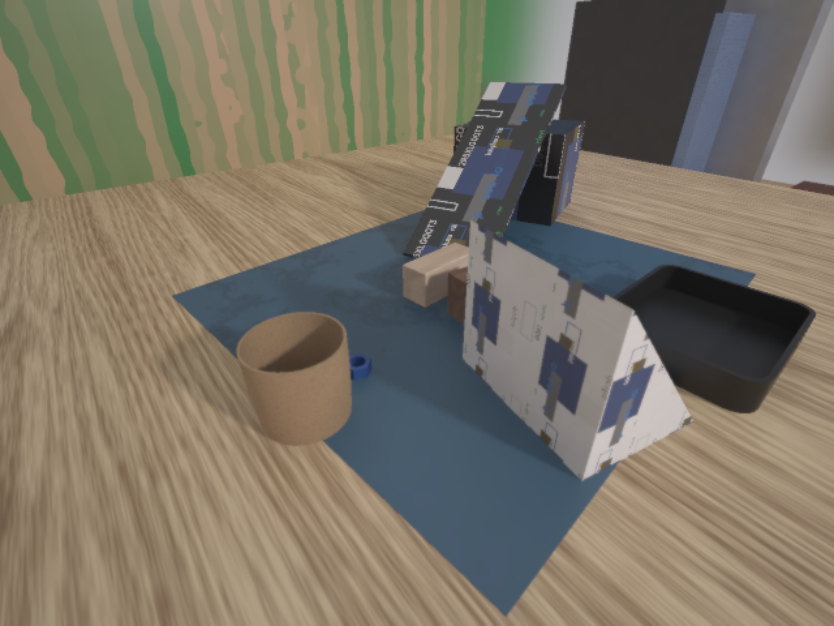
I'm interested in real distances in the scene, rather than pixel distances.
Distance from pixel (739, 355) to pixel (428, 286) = 8.8 inches
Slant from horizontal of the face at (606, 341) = 90 deg
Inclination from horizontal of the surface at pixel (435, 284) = 90 deg
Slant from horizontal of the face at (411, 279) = 90 deg
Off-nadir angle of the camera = 58 deg
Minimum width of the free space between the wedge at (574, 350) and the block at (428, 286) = 2.8 inches
